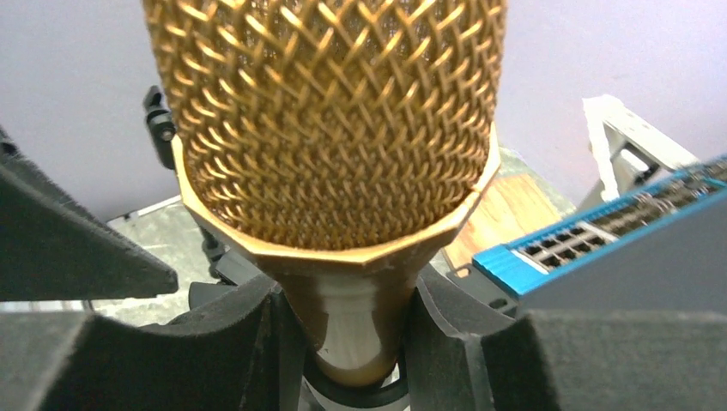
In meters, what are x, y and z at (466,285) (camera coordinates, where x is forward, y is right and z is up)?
(0.225, 0.063, -0.048)

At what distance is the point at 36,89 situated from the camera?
0.398m

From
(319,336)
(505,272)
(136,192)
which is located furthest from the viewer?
(136,192)

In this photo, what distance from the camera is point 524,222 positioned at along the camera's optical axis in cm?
59.5

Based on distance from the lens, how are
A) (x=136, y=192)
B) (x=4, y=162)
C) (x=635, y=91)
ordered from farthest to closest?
(x=136, y=192) → (x=635, y=91) → (x=4, y=162)

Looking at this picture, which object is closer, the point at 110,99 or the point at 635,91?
the point at 110,99

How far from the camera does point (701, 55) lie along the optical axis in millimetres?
435

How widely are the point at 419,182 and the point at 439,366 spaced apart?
32 mm

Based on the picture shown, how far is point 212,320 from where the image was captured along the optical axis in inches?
2.82

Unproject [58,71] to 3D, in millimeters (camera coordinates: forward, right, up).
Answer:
(398, -325, 143)

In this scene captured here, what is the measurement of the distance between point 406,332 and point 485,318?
1.67 inches

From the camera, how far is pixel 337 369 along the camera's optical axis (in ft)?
0.365

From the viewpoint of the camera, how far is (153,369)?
1.79 inches

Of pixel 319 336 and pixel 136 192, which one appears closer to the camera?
pixel 319 336

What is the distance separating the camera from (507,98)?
684 millimetres

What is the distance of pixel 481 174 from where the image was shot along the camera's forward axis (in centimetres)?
6.7

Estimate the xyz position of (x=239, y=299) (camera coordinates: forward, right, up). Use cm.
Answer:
(8.7, -2.9, -2.2)

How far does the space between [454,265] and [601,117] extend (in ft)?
0.874

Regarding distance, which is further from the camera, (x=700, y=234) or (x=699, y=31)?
(x=699, y=31)

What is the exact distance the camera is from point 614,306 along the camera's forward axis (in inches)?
10.37

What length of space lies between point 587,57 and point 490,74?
2.015 ft

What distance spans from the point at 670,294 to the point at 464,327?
13.62 inches

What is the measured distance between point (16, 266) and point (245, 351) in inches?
5.54
